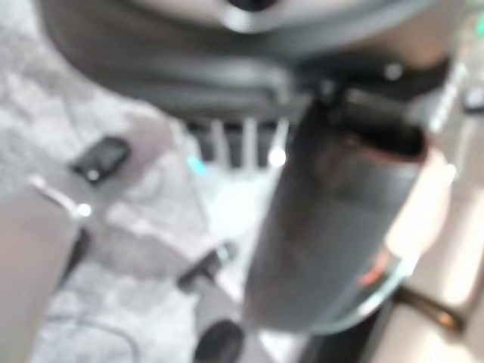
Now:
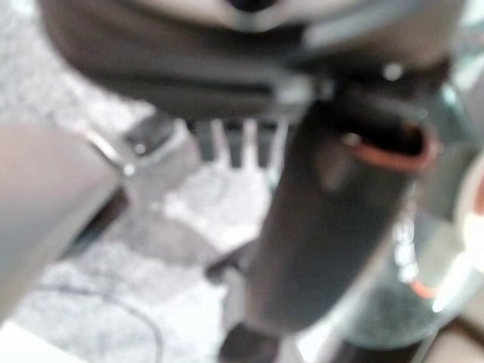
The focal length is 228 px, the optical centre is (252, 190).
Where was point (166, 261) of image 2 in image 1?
[138, 277]
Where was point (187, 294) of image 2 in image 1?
[162, 305]
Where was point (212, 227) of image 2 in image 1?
[179, 239]
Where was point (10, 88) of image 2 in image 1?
out of view
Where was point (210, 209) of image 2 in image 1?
[175, 223]
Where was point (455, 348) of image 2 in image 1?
[406, 316]
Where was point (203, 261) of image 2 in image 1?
[173, 272]
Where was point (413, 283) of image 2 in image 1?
hidden
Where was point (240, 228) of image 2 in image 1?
[206, 237]
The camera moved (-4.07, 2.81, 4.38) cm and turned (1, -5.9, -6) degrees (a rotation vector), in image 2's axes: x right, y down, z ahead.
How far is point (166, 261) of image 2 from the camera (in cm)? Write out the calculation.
In image 1: (138, 277)
Lens distortion: small
Without the rotation = (138, 277) rotated by (-1, 5.9, 6) degrees = (157, 267)
Disparity in x = 157 - 166 = -9 px, too small to triangulate
Depth by eye ~ 51.0 cm
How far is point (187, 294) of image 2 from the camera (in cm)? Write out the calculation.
In image 1: (162, 305)
Lens distortion: small
Without the rotation = (162, 305) rotated by (-1, 5.9, 6) degrees = (176, 297)
Disparity in x = 176 - 187 = -11 px
Pixels from centre = 176 - 252 = -76 px
Depth = (focal length * move right - pixels from centre * move ahead) / disparity = (228 * (-4.07) - (-76) * 4.38) / (-11) = (-927.96 - (-332.88)) / (-11) = -595.08 / (-11) = 54.1 cm
